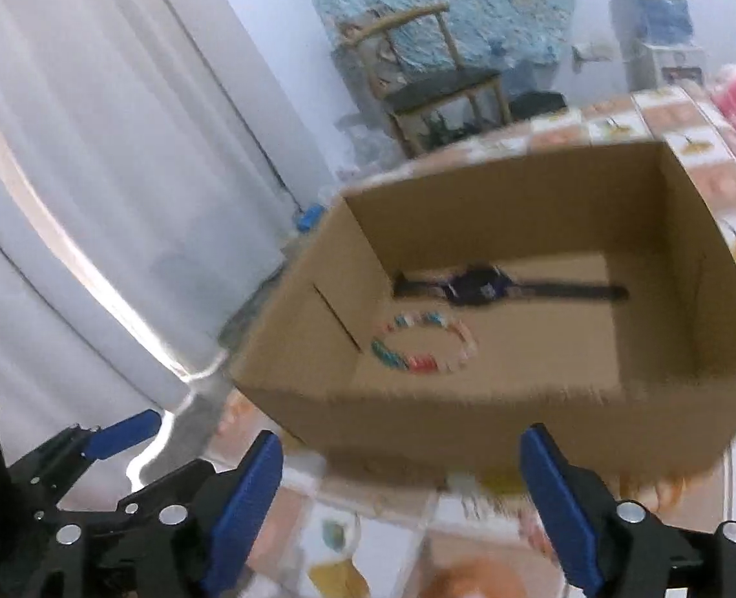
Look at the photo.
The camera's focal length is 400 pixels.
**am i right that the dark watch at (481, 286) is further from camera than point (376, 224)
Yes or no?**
no

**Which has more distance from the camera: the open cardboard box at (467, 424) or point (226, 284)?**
point (226, 284)

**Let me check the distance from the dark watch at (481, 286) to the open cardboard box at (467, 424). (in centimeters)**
18.4

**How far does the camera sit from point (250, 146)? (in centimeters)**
165.7

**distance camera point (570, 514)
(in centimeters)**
6.8

